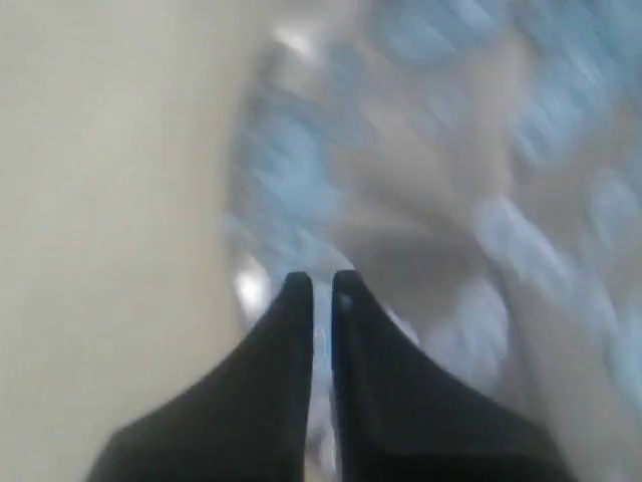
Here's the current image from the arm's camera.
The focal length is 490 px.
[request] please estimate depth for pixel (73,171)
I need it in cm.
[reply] 22.1 cm
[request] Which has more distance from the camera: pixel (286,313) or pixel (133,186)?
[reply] Pixel (133,186)
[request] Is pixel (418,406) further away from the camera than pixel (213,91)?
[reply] No
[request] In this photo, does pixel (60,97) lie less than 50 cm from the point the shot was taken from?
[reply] Yes
